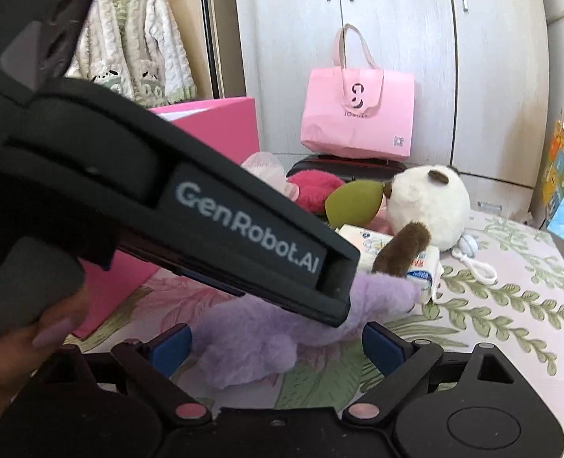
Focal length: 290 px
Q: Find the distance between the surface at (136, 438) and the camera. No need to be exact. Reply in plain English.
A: From the look of it, the surface at (136, 438) is 4 centimetres from the camera.
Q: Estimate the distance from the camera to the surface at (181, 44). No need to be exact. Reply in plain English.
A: In camera coordinates, the surface at (181, 44) has a depth of 92 centimetres.
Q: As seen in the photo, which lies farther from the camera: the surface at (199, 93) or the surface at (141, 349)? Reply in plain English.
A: Comparing how far the surface at (199, 93) and the surface at (141, 349) are from the camera, the farther is the surface at (199, 93).
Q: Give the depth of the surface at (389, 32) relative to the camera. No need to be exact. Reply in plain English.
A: The camera sees the surface at (389, 32) at a depth of 70 centimetres.
